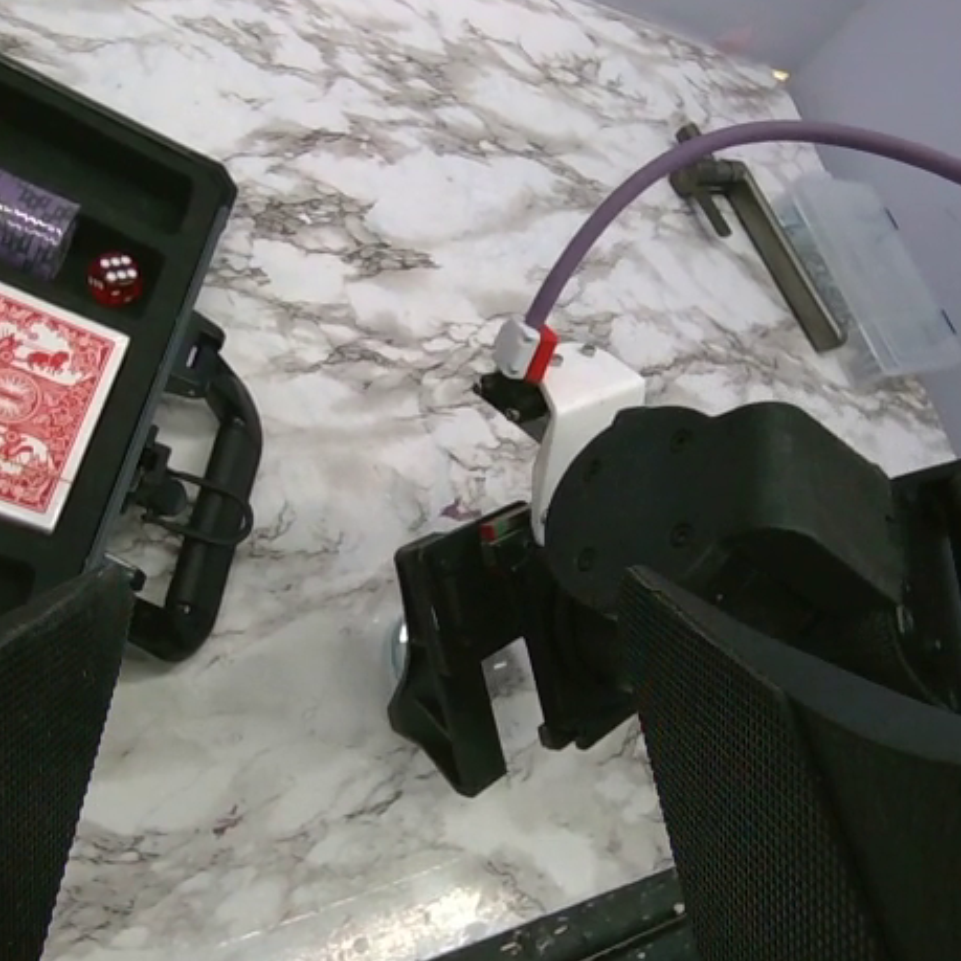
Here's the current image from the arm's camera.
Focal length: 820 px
Prompt: Does the red die seen at (116, 273) lie closer than 100mm to the tips of the claw?
[1] Yes
[2] No
Response: [2] No

